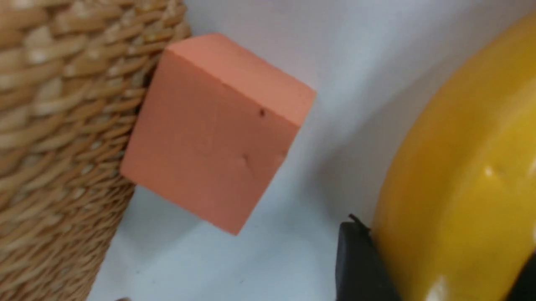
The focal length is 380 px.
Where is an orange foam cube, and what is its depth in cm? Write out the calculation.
Position in the image: (209, 138)
Endpoints: (148, 92), (281, 164)
Apparent size = √((281 - 148)² + (164 - 92)²) = 151 px
Physical size ≈ 3.2 cm
Distance = focal length · physical size / apparent size = 380 · 3.2 / 151 = 8.1 cm
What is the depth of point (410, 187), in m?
0.087
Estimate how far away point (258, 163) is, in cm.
8.2
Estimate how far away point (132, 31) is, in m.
0.078
